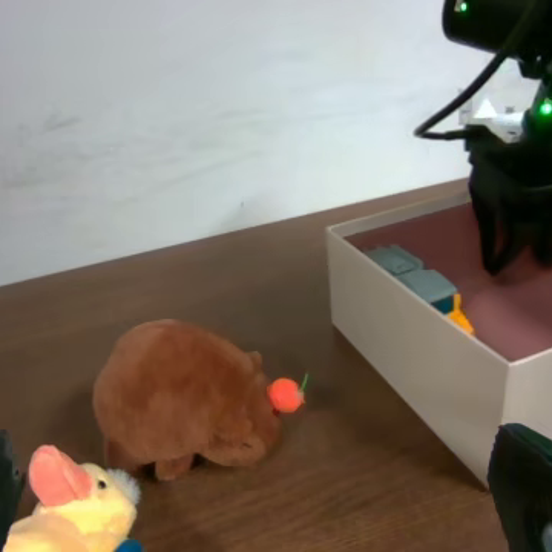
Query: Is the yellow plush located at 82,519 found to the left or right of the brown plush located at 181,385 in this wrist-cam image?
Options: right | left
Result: left
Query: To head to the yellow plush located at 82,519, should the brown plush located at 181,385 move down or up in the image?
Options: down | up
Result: down
